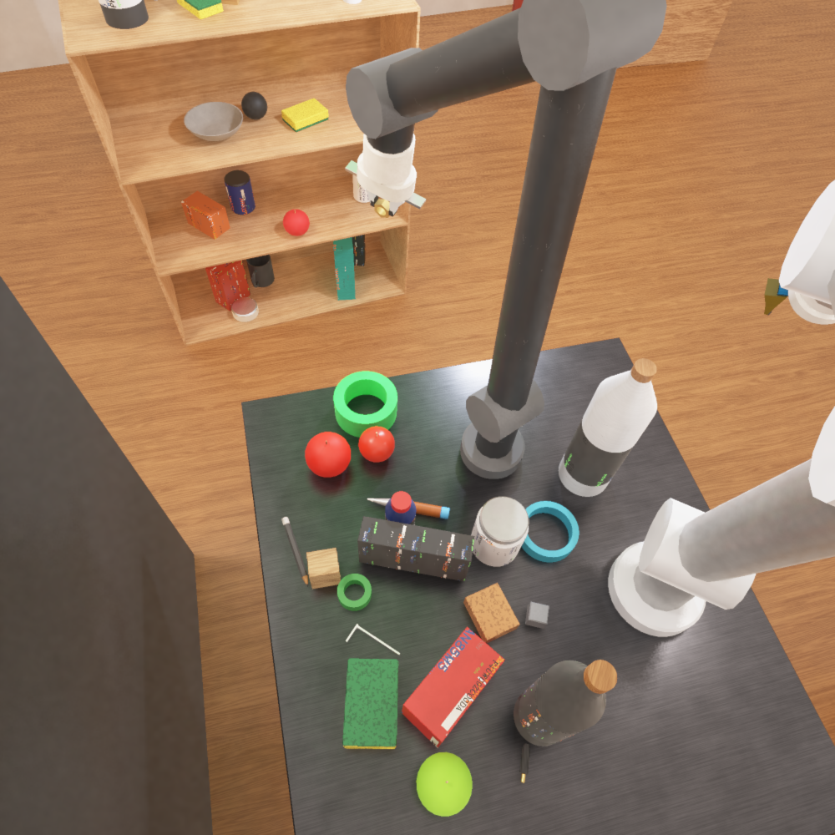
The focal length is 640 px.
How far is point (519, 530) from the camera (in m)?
0.94
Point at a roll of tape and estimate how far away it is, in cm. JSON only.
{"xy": [348, 582], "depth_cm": 97.9}
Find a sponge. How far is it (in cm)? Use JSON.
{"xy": [371, 704], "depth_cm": 86.8}
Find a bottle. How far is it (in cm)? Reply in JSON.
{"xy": [609, 429], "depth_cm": 92.1}
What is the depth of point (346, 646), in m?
0.94
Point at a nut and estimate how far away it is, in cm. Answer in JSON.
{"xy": [382, 208], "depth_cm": 102.4}
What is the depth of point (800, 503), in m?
0.53
